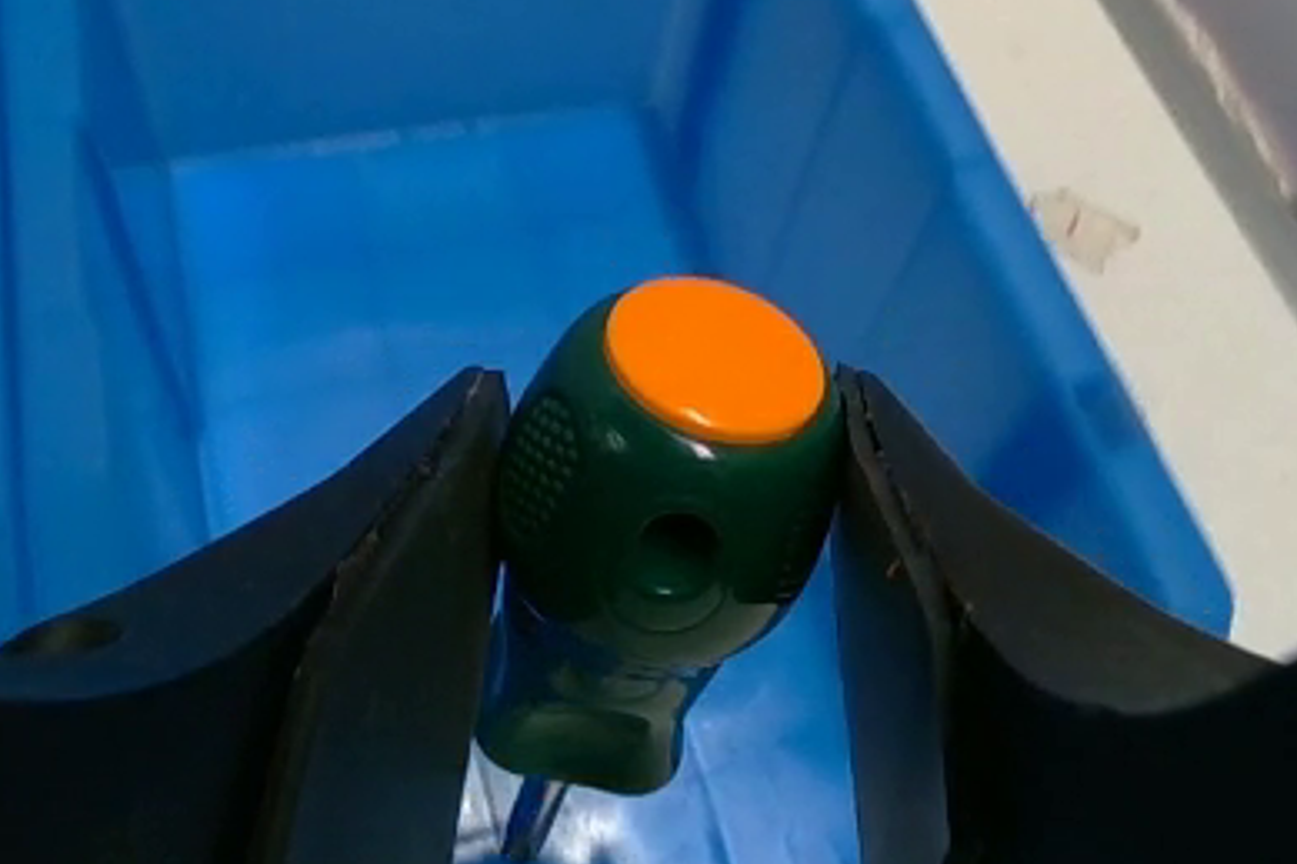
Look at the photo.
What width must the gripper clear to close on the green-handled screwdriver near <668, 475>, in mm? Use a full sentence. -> The width across the green-handled screwdriver near <668, 475> works out to 29 mm.
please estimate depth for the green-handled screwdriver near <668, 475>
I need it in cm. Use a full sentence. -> The camera sees the green-handled screwdriver near <668, 475> at a depth of 11.5 cm.
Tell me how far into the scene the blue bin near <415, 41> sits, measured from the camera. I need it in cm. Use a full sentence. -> The camera sees the blue bin near <415, 41> at a depth of 31.0 cm.
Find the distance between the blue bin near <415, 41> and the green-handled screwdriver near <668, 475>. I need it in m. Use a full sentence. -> The distance from the blue bin near <415, 41> to the green-handled screwdriver near <668, 475> is 0.219 m.
